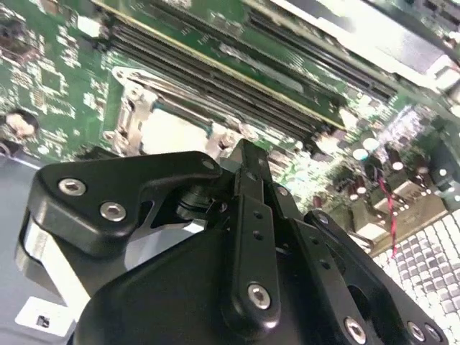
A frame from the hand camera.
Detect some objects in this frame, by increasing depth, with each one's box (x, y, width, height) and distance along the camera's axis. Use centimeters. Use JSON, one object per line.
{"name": "green motherboard", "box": [0, 0, 456, 209], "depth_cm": 14.8}
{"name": "red and black wire", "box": [378, 177, 19, 82], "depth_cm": 17.7}

